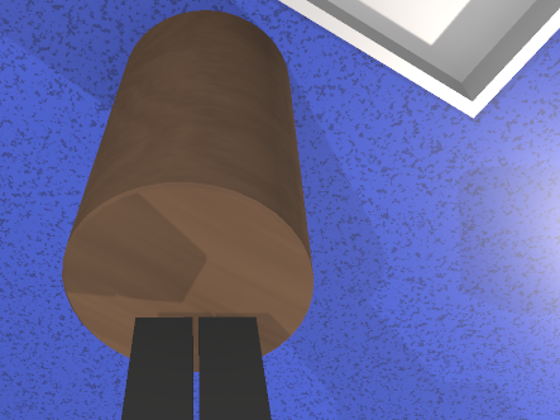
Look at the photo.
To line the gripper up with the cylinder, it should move 0.0 in left and 1.3 in up.
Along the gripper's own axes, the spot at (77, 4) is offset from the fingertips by 1.4 in left, 2.2 in up and 3.5 in forward.
